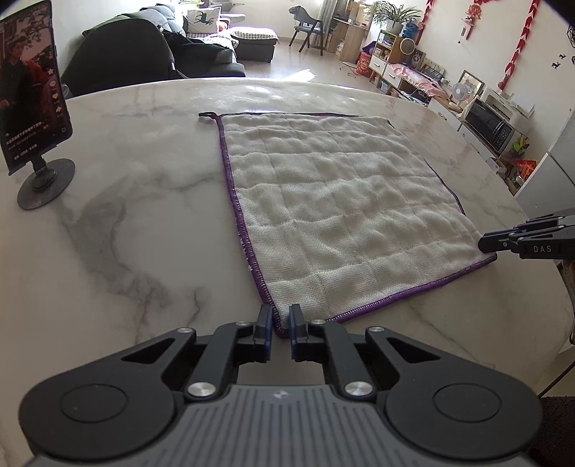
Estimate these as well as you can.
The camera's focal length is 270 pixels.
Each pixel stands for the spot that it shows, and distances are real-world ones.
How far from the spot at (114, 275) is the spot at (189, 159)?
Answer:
Best guess: 14.3 cm.
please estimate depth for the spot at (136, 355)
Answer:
Close to 7.3 cm.
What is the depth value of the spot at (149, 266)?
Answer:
17.7 cm from the camera.
